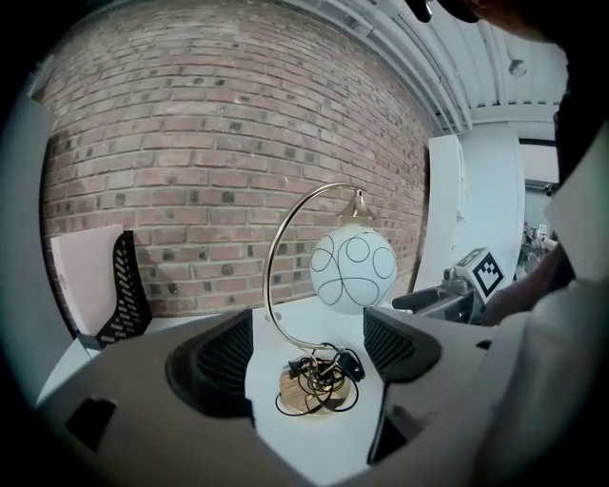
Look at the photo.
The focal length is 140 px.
Prompt: From this vantage point, how far off is point column 272, row 224?
Response: around 48.8 centimeters

Prompt: How do the globe located at column 353, row 268 and point column 283, row 214 compare, which is closer to the camera?
Response: the globe located at column 353, row 268

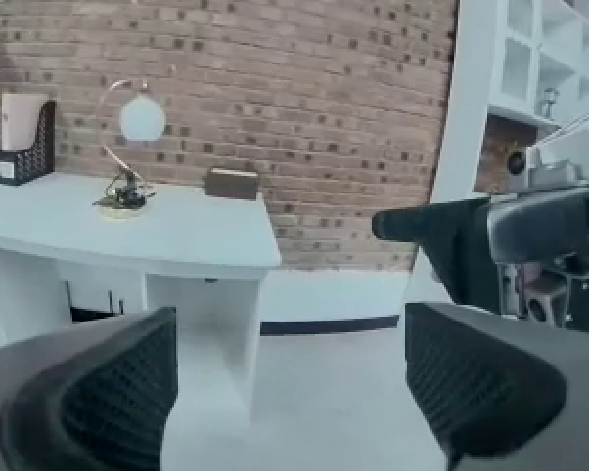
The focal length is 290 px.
Prompt: From this vantage point, how far off is the lamp located at column 143, row 122?
Response: around 70.4 centimeters

Prompt: How do point column 114, row 77 and point column 359, row 190 compare, which is closer to the camera?
Response: point column 114, row 77

